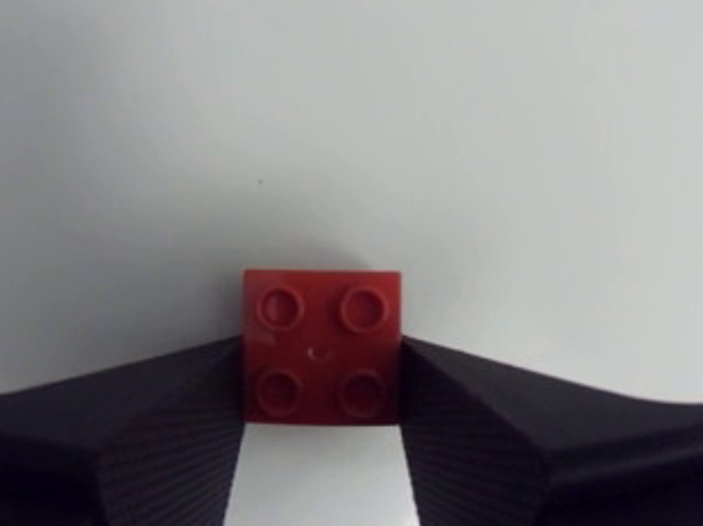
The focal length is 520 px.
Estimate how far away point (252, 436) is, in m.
0.113
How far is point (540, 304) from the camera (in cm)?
12.7
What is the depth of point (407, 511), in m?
0.113
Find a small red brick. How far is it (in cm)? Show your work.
Location: (320, 320)
Edge pixels: (320, 270), (320, 425)
Size in the image = 425 − 270 = 155 px
Physical size ≈ 3.2 cm
Depth = focal length × physical size ÷ size in the image = 520 × 3.2 ÷ 155 = 10.7 cm
